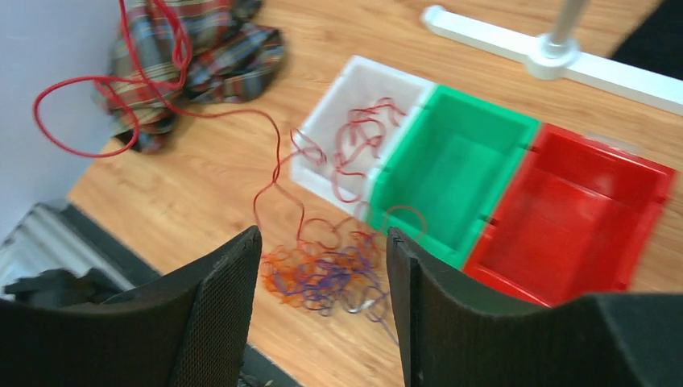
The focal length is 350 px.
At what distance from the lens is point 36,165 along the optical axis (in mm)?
596

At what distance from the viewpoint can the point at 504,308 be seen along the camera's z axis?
0.07 meters

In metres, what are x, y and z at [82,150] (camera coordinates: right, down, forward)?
(-0.481, -0.077, 0.645)

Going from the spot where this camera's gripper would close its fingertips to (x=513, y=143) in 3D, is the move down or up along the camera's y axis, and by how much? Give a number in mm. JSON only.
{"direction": "up", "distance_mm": 76}

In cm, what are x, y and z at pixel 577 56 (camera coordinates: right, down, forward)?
(30.1, -16.9, 43.1)

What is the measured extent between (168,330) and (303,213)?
410mm

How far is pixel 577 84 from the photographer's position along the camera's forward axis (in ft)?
1.46

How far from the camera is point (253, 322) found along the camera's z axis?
439 mm

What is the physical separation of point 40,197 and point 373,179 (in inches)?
24.67

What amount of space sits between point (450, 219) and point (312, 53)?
359 mm

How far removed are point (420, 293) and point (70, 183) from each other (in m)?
0.77

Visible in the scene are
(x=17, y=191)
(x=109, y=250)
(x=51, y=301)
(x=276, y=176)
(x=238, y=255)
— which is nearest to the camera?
(x=238, y=255)

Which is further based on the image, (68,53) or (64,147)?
(64,147)

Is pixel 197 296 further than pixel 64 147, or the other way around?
pixel 64 147

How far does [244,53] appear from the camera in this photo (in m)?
0.55

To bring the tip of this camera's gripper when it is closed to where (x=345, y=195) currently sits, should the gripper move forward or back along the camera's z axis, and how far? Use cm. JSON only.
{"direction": "forward", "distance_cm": 26.9}

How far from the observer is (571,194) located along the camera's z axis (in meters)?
0.40

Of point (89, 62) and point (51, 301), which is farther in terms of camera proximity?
point (89, 62)

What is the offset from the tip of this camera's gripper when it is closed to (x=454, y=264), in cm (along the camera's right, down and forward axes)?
(12.9, 5.8, 21.5)

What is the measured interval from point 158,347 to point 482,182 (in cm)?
42.2

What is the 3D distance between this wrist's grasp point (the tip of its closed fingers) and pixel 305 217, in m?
0.33

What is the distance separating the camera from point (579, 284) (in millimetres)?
358

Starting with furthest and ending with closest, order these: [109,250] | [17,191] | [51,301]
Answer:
[17,191] → [109,250] → [51,301]

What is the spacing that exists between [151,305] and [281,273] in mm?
395

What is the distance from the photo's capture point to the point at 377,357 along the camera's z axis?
0.39m

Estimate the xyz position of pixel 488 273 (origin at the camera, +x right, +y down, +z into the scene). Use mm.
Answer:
(153, 84, 351)

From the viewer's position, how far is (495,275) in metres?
0.35
